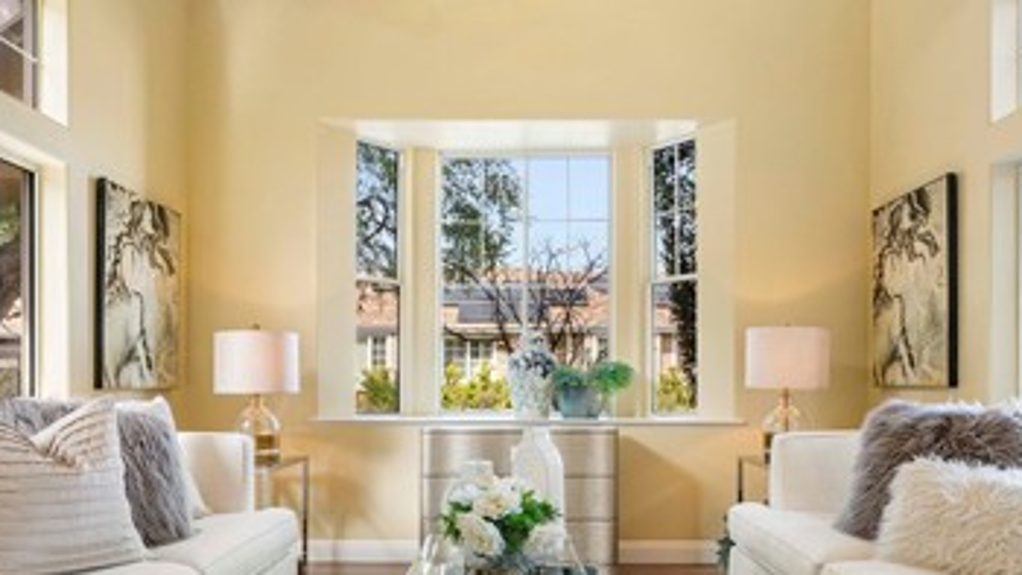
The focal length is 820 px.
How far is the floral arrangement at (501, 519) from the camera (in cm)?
221.5
